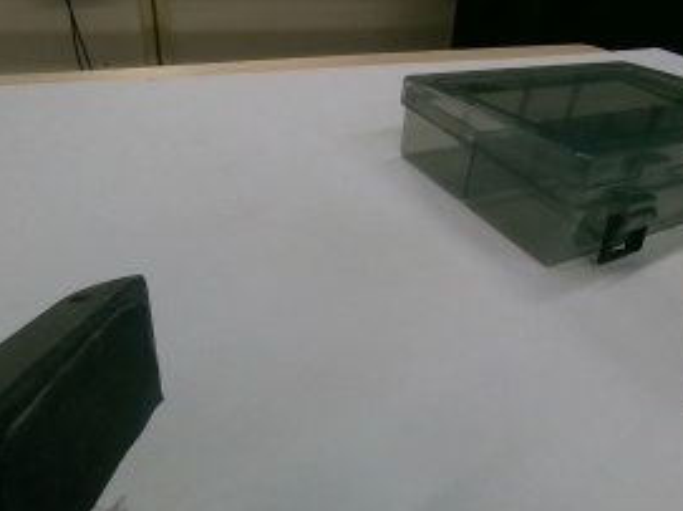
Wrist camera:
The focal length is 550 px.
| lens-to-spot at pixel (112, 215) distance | 256 mm. |
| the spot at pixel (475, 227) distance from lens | 271 mm. |
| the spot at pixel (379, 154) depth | 331 mm. |
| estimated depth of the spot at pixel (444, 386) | 186 mm. |
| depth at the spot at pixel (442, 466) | 161 mm. |
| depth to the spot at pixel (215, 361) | 189 mm. |
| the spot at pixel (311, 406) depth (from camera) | 175 mm. |
